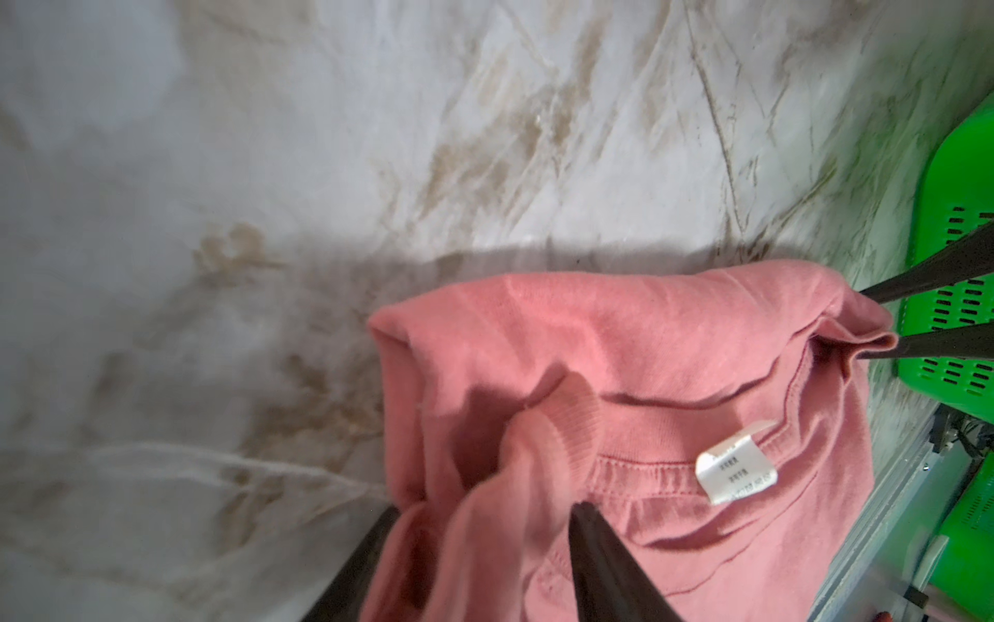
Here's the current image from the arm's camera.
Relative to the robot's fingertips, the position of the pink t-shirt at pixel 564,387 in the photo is higher.
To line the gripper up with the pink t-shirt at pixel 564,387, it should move 0.021 m to the right and 0.026 m up.
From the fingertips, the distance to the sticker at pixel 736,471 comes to 0.109 m.
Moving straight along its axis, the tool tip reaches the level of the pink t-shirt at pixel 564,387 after 0.019 m.
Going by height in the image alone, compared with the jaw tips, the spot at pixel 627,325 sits higher.
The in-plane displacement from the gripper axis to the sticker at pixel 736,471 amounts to 0.099 m to the right and 0.026 m down.
